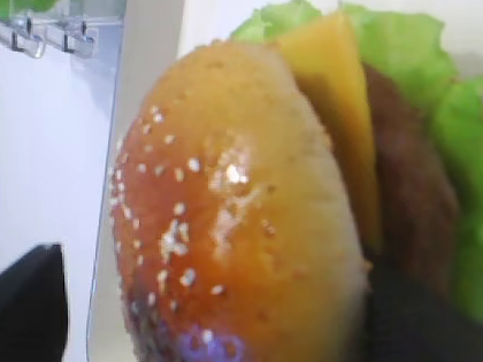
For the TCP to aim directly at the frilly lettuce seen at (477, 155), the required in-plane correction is 6 centimeters to the right and 3 centimeters up.
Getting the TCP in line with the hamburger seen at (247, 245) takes 1 centimeter to the right and 3 centimeters up.
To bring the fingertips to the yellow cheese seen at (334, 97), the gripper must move 3 centimeters to the right, 4 centimeters up and 1 centimeter forward.
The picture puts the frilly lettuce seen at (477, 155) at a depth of 12 centimeters.
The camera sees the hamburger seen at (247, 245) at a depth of 9 centimeters.
